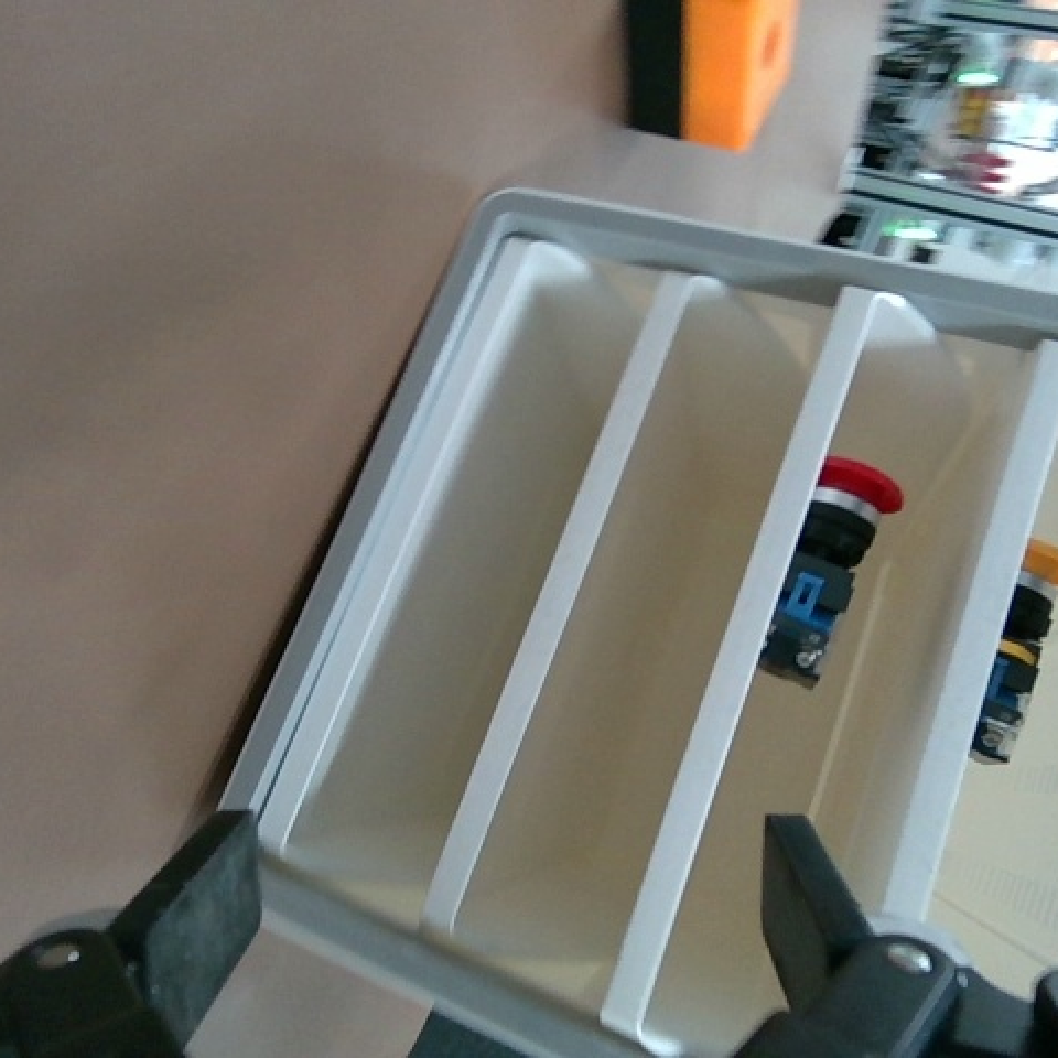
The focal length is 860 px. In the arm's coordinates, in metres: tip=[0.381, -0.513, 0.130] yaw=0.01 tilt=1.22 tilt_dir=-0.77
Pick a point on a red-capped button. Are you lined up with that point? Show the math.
Red-capped button: pixel (849, 474)
Where the gripper would land if lowered straight down: (22, 620)
Error right in the image ≈ 0.188 m
Error up in the image ≈ -0.042 m (measured in the arm's xy plane; from this camera angle, the point appears above the landing spot)
Image right, in the arm's axes = (cos(yaw), sin(yaw)) = (cos(0.01), sin(0.01)) = (1.000, 0.010)
Image up, in the arm's axes = (-sin(yaw), cos(yaw)) = (-0.010, 1.000)
Move = error right × image right + error up × image up = 0.188 × (1.000, 0.010) + (-0.042) × (-0.010, 1.000) = (0.188, -0.040) m
Target = tip + move = (0.381, -0.513) + (0.188, -0.040) = (0.569, -0.553) m
Length of the move = √(0.188² + (-0.040)²) = 0.192 m
Lined up (within 0.02 m)? 0.192 ≥ 0.02, so no
